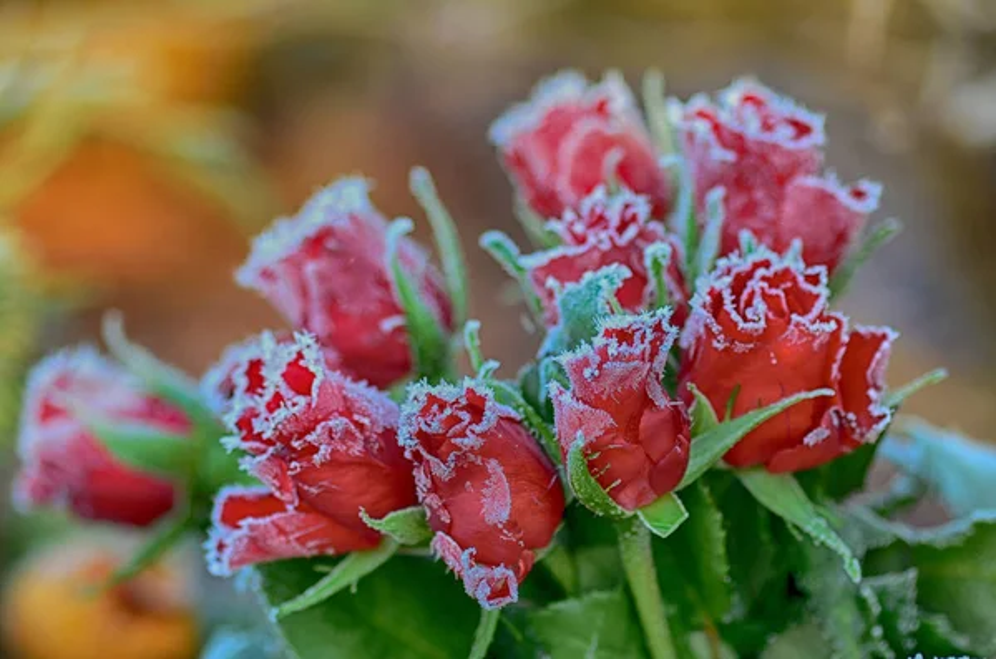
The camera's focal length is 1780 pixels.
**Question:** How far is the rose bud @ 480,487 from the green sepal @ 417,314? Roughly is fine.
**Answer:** Straight line: 5 centimetres.

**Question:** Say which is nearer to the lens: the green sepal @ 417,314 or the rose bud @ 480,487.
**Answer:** The rose bud sits closer.

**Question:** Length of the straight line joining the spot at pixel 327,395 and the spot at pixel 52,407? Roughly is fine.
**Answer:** They're about 11 centimetres apart.

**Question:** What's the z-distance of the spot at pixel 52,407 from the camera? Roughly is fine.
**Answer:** Its depth is about 36 centimetres.

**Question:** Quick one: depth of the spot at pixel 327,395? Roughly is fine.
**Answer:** Somewhere near 27 centimetres.

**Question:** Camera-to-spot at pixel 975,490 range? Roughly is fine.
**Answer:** 35 centimetres.

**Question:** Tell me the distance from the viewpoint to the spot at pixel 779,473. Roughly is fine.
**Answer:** Maybe 28 centimetres.

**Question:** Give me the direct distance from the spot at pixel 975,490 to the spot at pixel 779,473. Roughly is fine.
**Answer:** They're about 8 centimetres apart.

